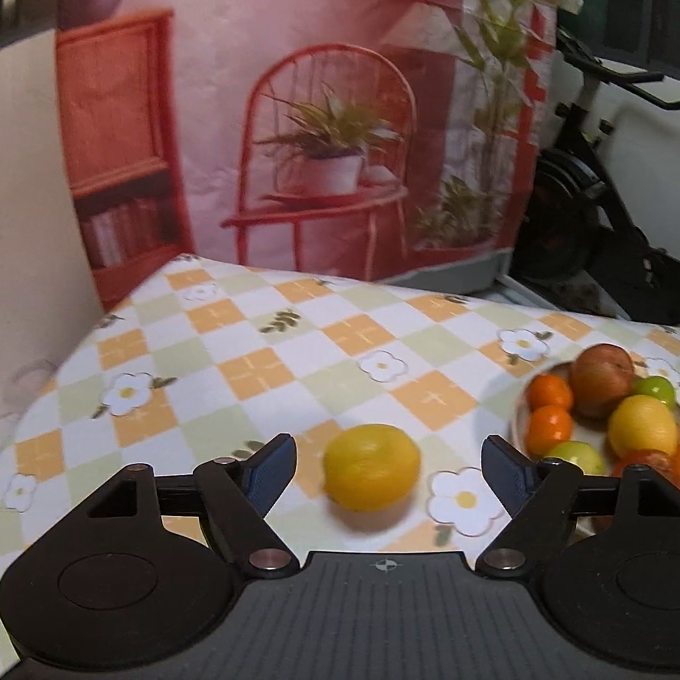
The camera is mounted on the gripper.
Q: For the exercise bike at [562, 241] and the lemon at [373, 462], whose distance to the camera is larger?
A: The exercise bike
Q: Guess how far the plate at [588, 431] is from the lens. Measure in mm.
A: 301 mm
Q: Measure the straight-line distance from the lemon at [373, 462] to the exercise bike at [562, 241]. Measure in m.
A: 1.253 m
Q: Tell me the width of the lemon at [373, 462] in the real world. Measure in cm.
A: 5.8 cm
